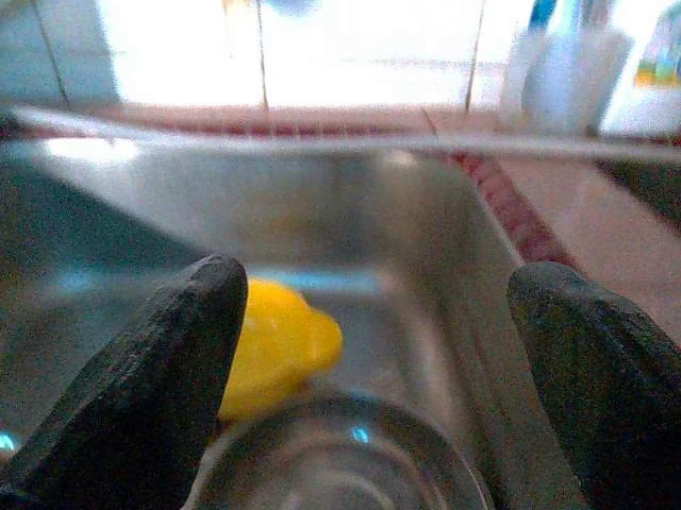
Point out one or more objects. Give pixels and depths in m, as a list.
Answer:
- steel pot (335, 462): 0.258 m

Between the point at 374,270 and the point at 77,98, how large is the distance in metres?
0.312

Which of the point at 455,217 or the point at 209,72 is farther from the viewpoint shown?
the point at 209,72

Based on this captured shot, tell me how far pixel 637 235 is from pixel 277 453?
24.0cm

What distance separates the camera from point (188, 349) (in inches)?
2.73

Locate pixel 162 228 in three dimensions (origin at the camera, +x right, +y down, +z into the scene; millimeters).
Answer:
(-152, -18, 365)

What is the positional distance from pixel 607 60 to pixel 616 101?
0.148ft

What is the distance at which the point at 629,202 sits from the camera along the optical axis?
0.258 m

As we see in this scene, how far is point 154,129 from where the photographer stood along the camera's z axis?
33.2cm

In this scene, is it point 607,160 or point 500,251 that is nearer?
point 500,251

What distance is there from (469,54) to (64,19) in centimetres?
35.4

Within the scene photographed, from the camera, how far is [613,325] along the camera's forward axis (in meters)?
0.070

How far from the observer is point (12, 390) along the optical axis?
12.13 inches

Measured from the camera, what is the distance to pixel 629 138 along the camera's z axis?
336mm

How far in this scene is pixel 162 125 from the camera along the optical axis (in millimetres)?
340

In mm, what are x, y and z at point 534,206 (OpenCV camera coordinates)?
(116, -25, 251)

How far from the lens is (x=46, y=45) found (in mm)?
372

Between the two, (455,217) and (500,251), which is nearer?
(500,251)
